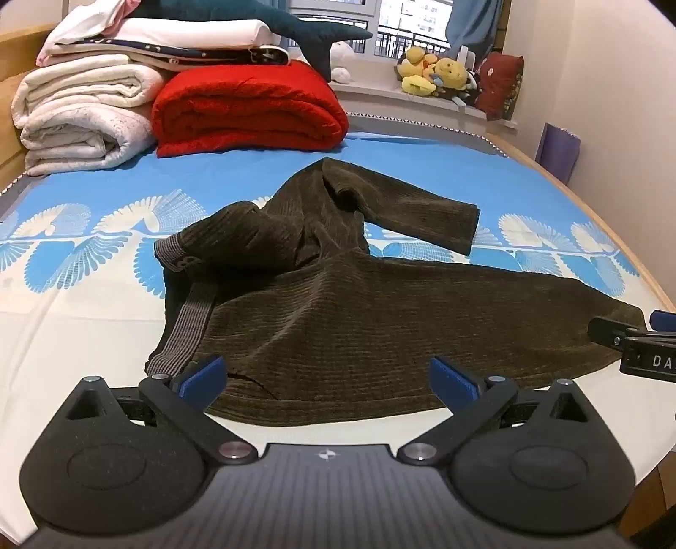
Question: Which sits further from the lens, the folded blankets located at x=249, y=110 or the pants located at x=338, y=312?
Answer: folded blankets

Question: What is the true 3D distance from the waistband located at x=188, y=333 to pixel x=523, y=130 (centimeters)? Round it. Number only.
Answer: 169

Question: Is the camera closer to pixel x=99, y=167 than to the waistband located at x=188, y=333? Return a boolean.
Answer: False

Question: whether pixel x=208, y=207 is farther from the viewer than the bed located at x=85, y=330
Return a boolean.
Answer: True

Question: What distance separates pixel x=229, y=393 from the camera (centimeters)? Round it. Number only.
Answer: 30

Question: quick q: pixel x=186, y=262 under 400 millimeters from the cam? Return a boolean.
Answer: True

